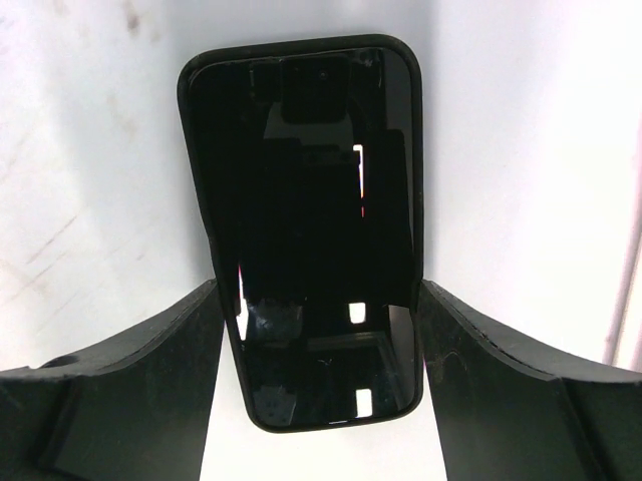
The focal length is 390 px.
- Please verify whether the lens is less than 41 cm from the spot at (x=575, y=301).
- Yes.
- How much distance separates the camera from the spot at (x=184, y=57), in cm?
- 12.5 cm.
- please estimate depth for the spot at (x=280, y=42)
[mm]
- 122 mm.
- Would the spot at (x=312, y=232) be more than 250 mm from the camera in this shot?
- No.
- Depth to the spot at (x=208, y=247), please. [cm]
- 14.8 cm.
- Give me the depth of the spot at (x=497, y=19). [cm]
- 12.7 cm.
